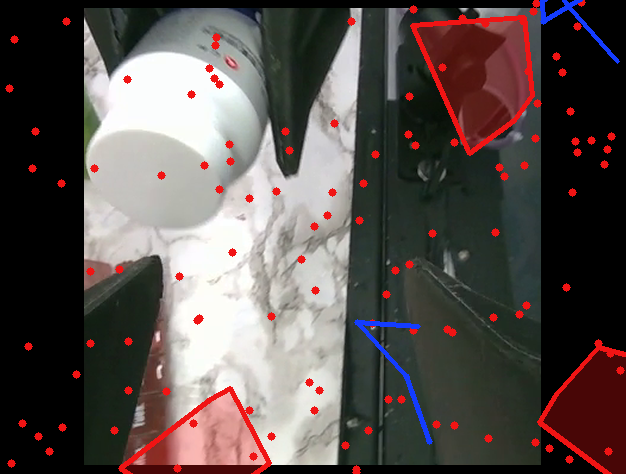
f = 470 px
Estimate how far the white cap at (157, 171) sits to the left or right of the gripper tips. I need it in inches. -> 1.3 in left
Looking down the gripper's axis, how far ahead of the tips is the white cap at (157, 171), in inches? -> about 0.4 in
